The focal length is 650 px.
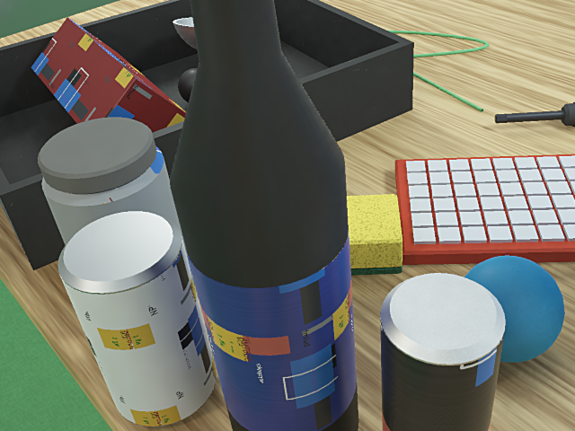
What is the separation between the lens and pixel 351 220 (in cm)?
49.2

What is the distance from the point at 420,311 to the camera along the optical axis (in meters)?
0.277

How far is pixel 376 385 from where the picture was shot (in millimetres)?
411

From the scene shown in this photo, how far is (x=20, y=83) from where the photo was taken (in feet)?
2.446

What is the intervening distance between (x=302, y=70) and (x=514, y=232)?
0.376m

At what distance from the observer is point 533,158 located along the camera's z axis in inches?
22.12

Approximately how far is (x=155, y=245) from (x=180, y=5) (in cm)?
53.0

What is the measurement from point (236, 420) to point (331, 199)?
6.04 inches

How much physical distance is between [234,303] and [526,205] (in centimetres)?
31.6

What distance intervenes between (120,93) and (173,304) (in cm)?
28.8

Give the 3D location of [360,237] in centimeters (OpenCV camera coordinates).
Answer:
(5.4, 1.6, 47.5)

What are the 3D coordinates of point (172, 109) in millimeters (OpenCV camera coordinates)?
(-106, -99, 611)

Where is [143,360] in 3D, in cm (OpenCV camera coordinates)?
(-7.9, 8.0, 36.2)

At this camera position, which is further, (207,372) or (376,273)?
(376,273)

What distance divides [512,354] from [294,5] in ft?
1.777

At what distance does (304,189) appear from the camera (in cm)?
25.5

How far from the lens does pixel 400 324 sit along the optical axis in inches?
10.71

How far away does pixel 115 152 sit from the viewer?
407 mm

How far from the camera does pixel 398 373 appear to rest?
0.911 ft
